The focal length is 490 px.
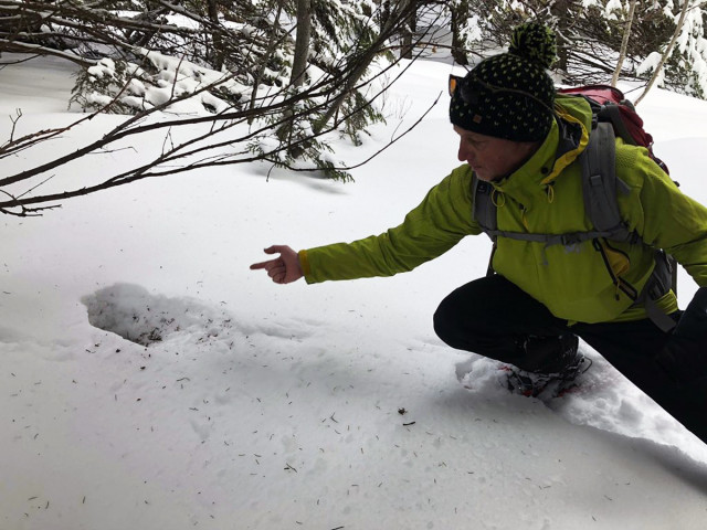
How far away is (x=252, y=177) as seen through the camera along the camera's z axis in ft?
15.1

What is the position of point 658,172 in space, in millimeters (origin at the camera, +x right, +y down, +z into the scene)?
(1055, -318, 1689)

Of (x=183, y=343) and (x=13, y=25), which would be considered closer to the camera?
(x=183, y=343)

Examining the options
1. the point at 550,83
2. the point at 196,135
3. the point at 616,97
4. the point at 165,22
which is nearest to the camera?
the point at 550,83

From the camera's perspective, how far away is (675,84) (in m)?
14.8

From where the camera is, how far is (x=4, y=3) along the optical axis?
242 centimetres

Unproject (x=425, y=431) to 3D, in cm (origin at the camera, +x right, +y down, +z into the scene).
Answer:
(29, 67, 196)

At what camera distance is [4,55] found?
922 centimetres

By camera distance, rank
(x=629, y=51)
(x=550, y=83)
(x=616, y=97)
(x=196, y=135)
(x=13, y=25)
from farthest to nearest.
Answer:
(x=629, y=51)
(x=196, y=135)
(x=13, y=25)
(x=616, y=97)
(x=550, y=83)

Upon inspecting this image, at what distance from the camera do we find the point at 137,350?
2.22 m

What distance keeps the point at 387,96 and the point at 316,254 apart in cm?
657

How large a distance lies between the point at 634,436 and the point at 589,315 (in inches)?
22.7

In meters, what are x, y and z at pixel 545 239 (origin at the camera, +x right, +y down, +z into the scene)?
(0.72, -0.10, 1.85)

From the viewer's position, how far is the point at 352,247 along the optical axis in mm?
2191

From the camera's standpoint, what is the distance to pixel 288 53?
6.29m

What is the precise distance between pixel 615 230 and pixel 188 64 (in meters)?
6.42

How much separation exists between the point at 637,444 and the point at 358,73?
81.4 inches

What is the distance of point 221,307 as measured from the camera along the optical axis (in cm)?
263

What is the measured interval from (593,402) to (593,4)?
33.6 feet

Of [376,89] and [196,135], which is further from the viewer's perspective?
[376,89]

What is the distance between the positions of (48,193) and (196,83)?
3.76 m

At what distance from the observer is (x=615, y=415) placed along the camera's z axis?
2193 mm

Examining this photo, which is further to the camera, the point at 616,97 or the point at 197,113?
the point at 197,113
